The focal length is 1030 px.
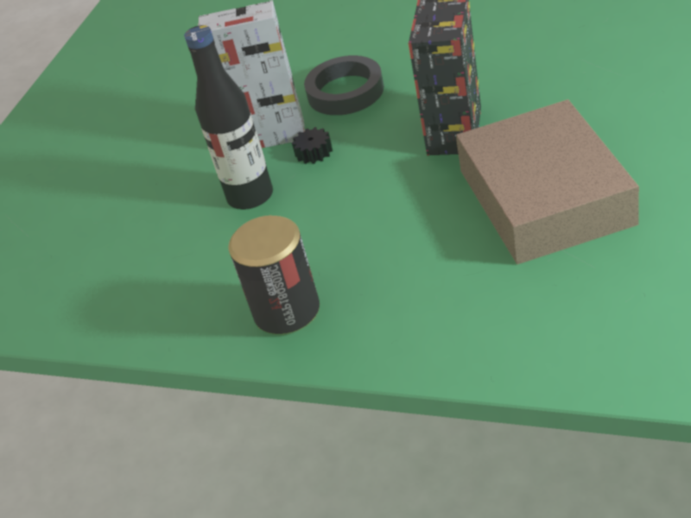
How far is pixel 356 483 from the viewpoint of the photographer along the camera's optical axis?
6.030ft

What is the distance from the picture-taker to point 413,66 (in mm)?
1174

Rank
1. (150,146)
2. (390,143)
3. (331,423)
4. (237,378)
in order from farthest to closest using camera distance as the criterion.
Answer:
(331,423) > (150,146) > (390,143) > (237,378)

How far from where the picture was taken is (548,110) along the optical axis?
3.907ft

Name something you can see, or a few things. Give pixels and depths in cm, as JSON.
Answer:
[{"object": "can", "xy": [275, 274], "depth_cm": 102.3}, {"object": "box", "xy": [547, 181], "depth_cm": 110.1}]

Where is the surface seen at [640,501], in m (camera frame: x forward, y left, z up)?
(1.708, -0.491, -0.403)

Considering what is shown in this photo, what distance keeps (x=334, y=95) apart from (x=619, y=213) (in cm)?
43.7

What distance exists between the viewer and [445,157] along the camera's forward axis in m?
1.253

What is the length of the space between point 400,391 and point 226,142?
1.218 feet

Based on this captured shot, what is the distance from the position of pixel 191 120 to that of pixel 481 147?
449 mm

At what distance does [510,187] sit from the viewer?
1105 mm

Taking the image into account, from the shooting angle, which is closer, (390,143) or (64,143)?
(390,143)

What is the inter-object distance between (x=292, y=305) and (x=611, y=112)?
48.6 cm

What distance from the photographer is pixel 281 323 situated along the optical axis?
1.070 m

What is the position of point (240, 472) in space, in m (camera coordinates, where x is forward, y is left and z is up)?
(1.902, 0.194, -0.396)

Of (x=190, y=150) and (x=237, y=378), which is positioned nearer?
(x=237, y=378)

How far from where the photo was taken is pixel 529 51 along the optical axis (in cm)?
138.6

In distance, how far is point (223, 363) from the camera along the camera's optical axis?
1073 mm
